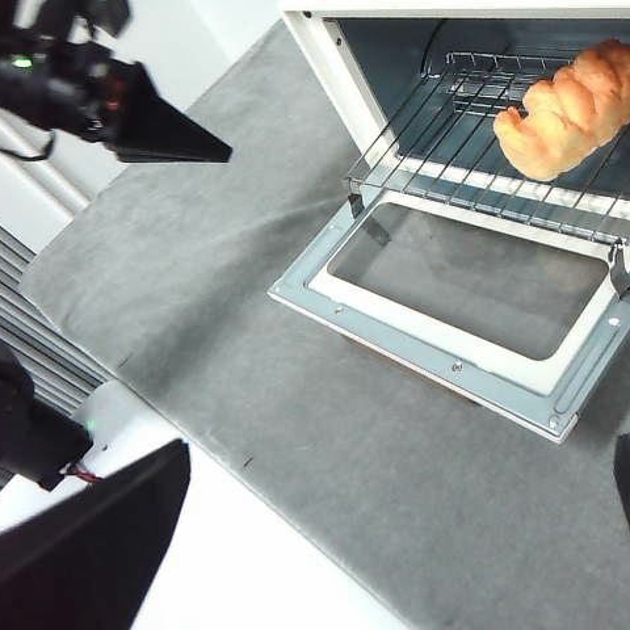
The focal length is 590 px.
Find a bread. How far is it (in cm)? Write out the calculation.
Pixel: (578, 110)
Edges: (555, 74), (606, 142)
Span in pixels = √((606 - 555)² + (142 - 74)²) = 85 px
Physical span ≈ 5.5 cm
Depth = focal length × physical span / span in pixels = 590 × 5.5 / 85 = 38.2 cm
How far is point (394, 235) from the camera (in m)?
0.56
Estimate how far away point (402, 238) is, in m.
0.55
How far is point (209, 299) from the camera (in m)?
0.61
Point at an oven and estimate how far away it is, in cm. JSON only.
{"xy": [496, 281], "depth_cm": 47.9}
